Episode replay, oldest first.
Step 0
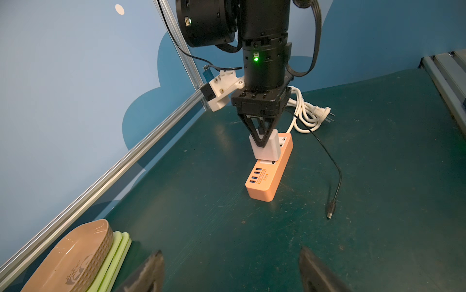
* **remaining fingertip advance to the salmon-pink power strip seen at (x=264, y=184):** 0.171 meters
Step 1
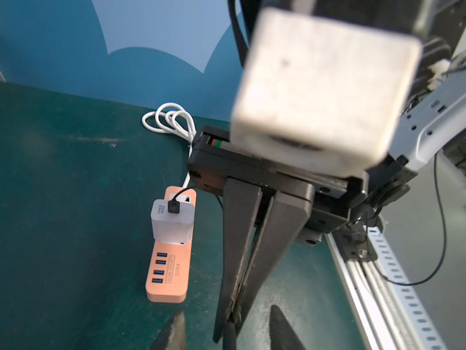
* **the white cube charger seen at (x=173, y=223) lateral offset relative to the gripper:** 0.065 meters to the left
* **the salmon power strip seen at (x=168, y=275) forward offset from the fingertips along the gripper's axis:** 0.118 meters
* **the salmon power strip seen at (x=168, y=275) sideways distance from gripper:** 0.072 meters to the left
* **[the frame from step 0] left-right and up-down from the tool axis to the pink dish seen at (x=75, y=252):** 0.309 meters to the left, 0.216 meters down
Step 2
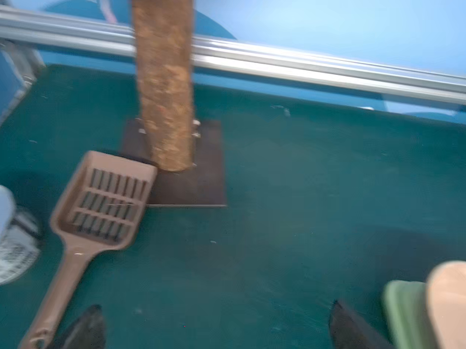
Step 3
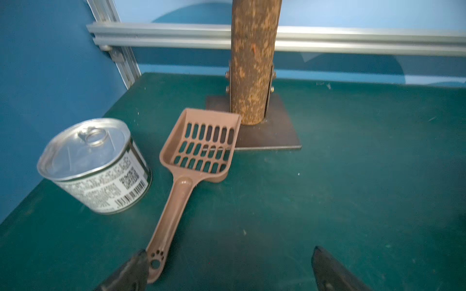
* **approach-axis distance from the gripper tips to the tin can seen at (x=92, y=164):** 0.061 meters
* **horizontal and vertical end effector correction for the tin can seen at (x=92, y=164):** 0.119 meters to the left, 0.019 meters up
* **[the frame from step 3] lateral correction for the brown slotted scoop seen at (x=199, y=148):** left
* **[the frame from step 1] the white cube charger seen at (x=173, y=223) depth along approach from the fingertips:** 0.138 meters
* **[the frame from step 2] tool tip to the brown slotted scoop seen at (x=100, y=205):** 0.230 meters
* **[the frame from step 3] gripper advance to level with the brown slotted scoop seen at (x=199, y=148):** 0.142 meters
